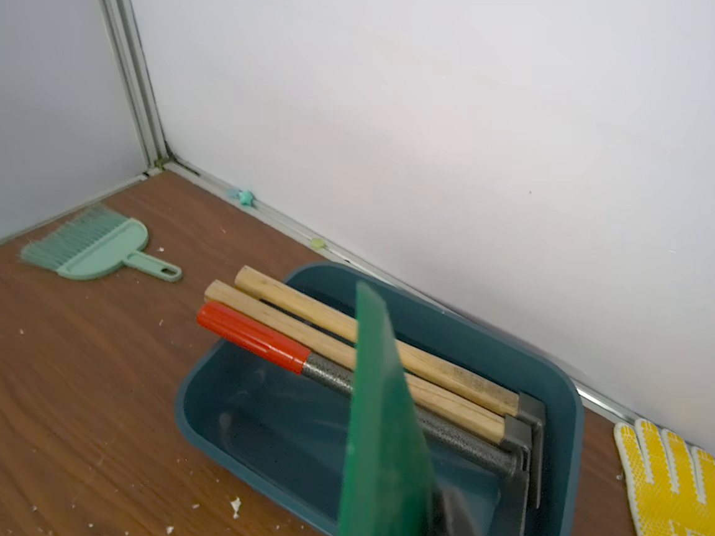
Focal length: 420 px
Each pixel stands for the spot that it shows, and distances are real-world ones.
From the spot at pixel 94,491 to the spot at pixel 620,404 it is 56.0 cm.
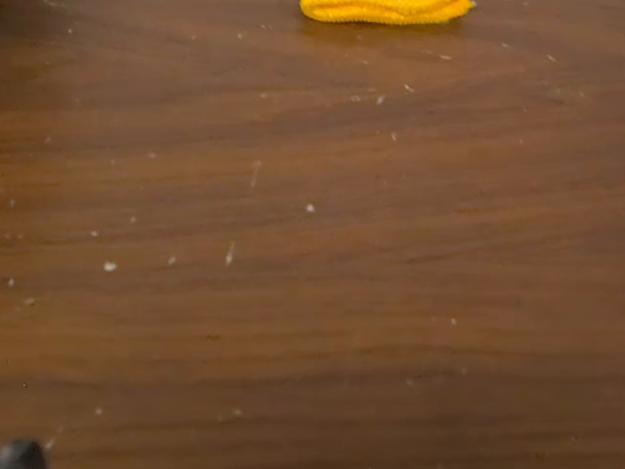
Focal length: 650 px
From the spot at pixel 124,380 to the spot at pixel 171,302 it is 2.3 cm.
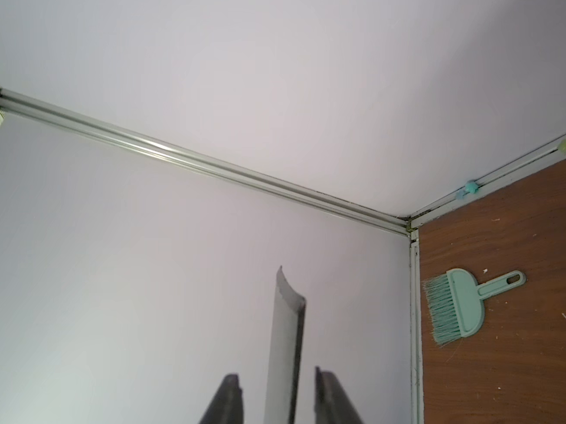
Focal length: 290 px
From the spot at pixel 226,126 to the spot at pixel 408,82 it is 30.5 cm.
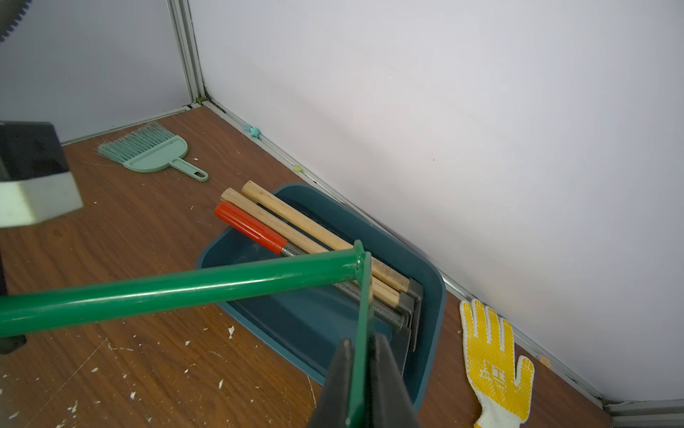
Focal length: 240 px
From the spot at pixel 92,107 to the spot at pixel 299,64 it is 45.1 cm.
